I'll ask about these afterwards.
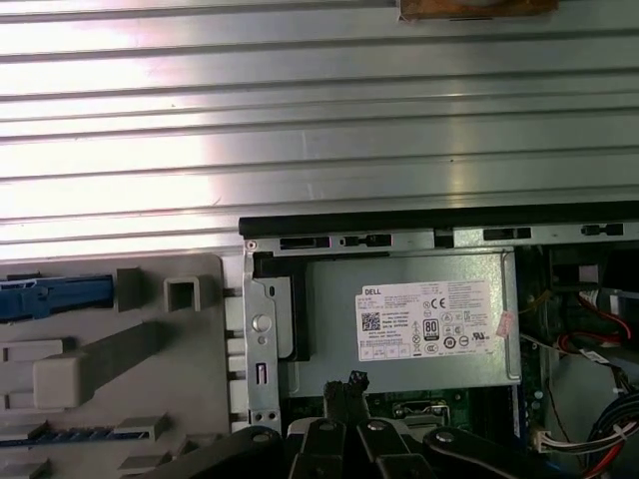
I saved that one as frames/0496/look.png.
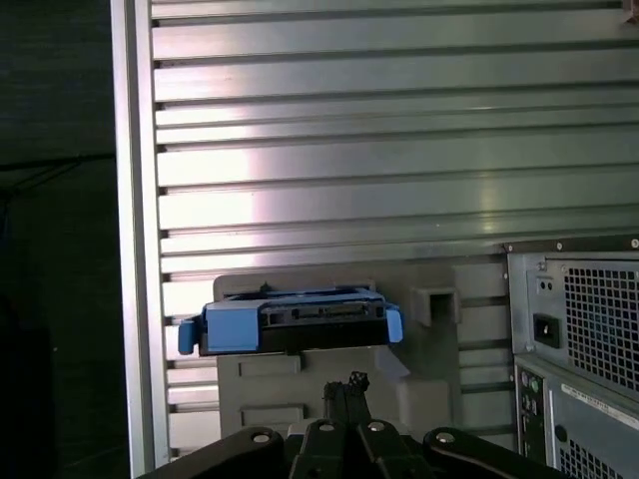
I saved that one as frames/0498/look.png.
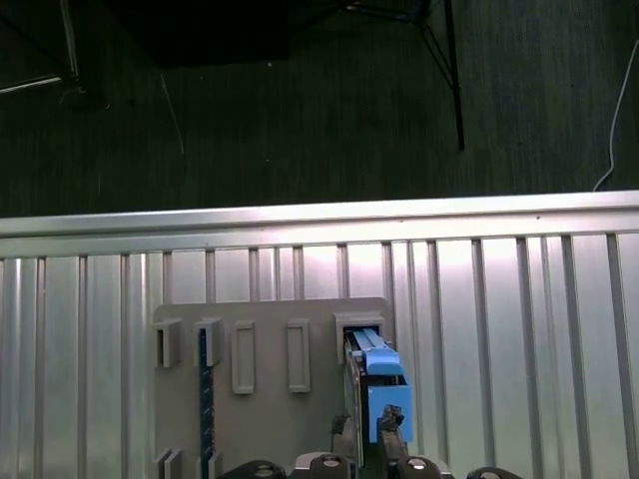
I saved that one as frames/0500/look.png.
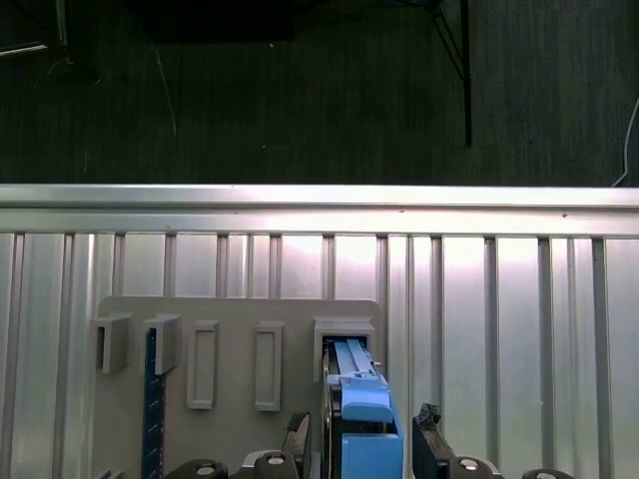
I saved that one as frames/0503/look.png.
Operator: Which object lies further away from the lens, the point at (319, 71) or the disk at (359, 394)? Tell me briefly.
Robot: The point at (319, 71) lies farther out.
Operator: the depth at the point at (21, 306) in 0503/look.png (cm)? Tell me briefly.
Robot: The depth is 29.3cm.
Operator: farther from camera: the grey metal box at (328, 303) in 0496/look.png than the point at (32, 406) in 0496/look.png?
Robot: no
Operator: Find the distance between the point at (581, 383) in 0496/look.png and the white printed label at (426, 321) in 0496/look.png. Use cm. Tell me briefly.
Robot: Roughly 25.5cm.
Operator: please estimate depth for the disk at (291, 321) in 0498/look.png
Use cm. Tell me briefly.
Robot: The disk at (291, 321) in 0498/look.png sits about 20.8cm away.
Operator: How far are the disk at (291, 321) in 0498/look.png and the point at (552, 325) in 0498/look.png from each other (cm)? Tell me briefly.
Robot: I get 23.0cm.
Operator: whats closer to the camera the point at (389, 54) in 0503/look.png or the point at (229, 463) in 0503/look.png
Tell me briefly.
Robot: I'd say the point at (229, 463) in 0503/look.png.
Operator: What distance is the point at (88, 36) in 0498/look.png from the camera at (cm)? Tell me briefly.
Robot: Maybe 116.3cm.
